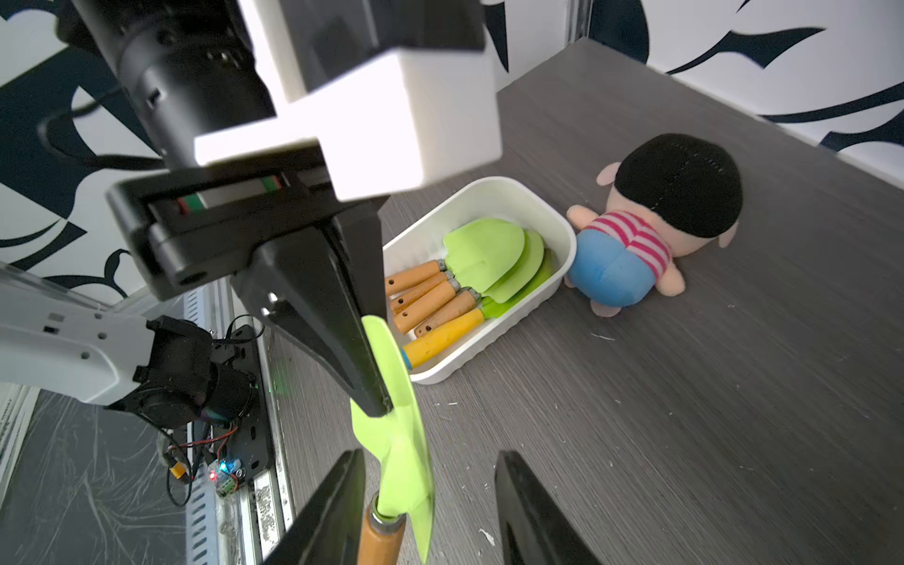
Query: If the end effector travels 9 in straight along where it's pointed, does it stop short of the white tray at [494, 197]? True or false?
Result: true
Query: Which side of the fingers is the white tray at [494, 197] on, and how far over in inches? Roughly is fine.
Result: right 3 in
